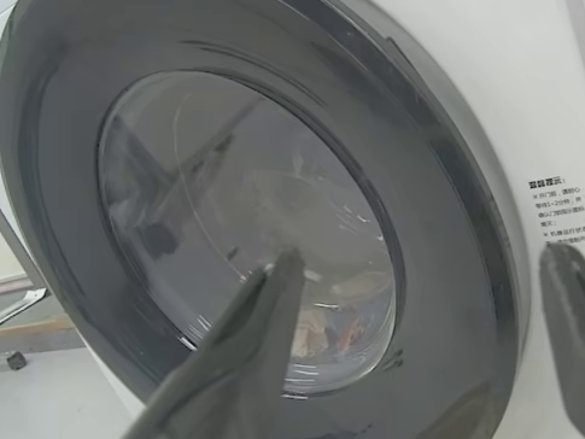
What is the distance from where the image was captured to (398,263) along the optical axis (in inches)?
15.68

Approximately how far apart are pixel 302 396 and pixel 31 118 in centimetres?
32.3

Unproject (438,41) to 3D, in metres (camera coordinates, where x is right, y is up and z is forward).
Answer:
(0.084, 0.105, 0.337)

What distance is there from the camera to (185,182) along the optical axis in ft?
1.786

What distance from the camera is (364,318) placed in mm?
501

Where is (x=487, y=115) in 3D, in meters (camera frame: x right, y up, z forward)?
(0.115, 0.062, 0.340)

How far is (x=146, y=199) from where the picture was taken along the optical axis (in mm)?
581

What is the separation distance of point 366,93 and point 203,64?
5.33 inches

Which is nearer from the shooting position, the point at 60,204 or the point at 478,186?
the point at 478,186

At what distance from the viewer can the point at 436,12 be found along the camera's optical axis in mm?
329

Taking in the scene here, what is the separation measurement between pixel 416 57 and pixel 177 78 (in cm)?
19.4

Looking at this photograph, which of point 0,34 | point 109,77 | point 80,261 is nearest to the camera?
point 109,77

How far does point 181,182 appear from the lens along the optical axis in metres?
0.546

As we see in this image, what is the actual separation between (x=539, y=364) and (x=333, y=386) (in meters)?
0.192

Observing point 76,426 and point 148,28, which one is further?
point 76,426

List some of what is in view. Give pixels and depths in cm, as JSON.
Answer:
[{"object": "washing machine", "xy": [497, 47], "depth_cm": 31.8}]

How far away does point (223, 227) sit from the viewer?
0.557m

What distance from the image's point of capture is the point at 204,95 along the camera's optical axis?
17.83 inches
